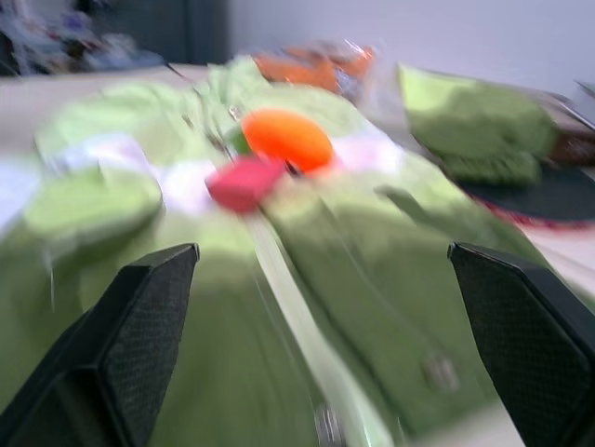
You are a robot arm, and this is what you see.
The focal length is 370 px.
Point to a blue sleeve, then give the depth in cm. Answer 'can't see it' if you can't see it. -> can't see it
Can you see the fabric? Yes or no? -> Yes.
